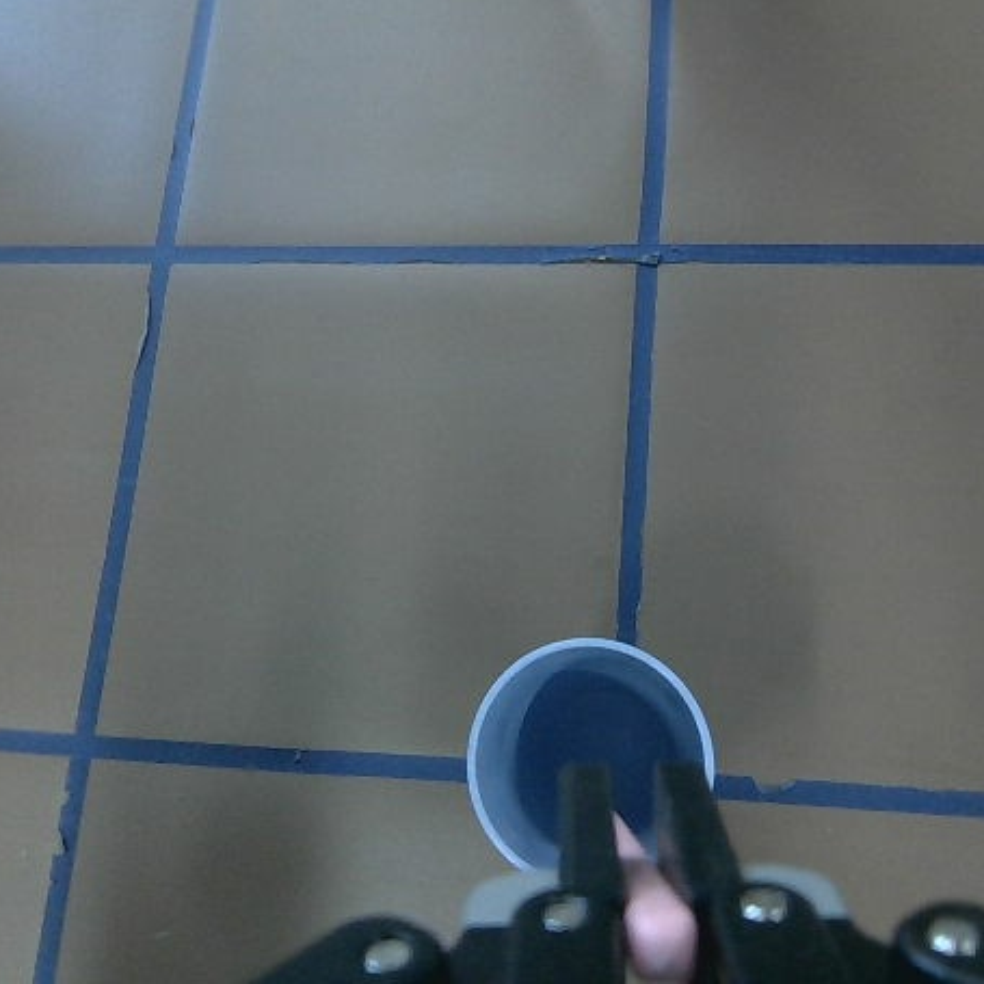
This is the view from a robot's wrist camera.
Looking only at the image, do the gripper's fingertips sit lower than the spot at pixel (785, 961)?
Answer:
no
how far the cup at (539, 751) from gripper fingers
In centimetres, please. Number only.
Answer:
24.4
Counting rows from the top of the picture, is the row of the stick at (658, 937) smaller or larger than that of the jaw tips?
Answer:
larger
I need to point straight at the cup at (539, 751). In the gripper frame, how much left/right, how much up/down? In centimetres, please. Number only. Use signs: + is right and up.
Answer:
[-2.0, -8.1]
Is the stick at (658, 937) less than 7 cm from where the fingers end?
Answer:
yes
